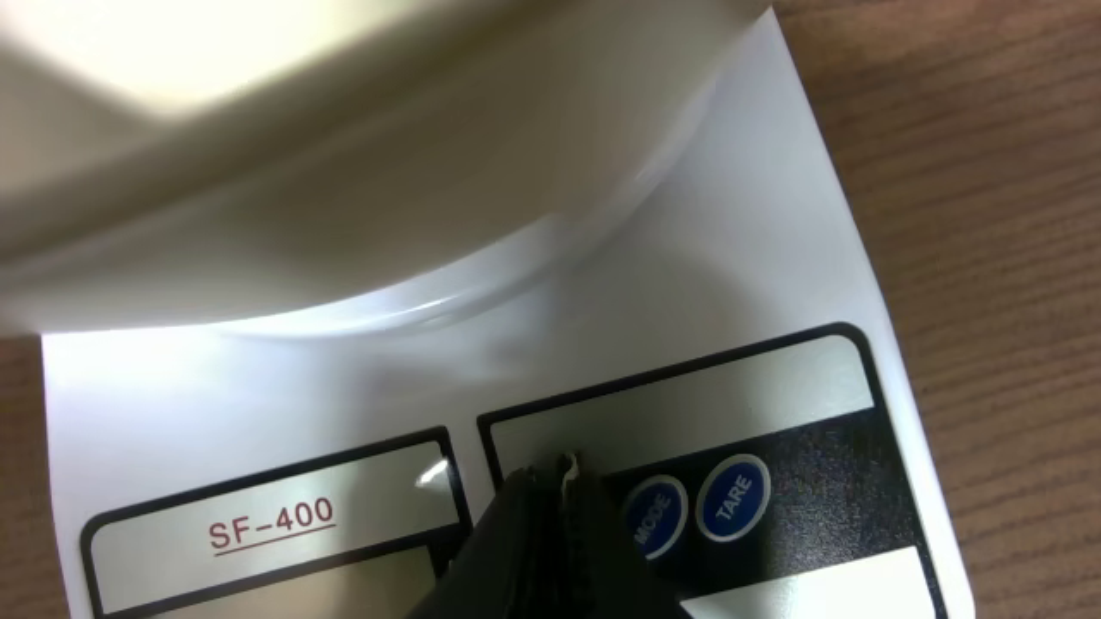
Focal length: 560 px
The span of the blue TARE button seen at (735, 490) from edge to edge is 11 millimeters.
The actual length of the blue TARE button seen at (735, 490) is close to 16 millimeters.
